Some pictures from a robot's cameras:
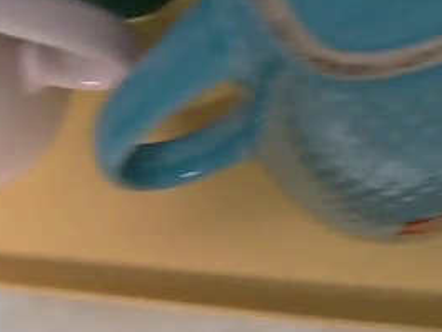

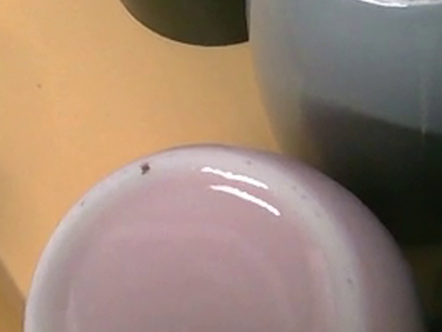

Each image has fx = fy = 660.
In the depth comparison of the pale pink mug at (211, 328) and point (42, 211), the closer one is the pale pink mug at (211, 328).
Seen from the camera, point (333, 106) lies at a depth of 5.2 inches.
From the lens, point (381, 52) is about 4.5 inches away.
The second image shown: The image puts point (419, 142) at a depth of 5.1 inches.
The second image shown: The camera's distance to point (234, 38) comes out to 8.8 inches.
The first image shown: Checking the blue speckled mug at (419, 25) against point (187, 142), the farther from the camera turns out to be point (187, 142).
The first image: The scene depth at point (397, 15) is 3.8 inches.
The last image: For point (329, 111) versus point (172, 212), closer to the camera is point (172, 212).
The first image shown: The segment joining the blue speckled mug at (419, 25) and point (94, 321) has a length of 6.0 inches.
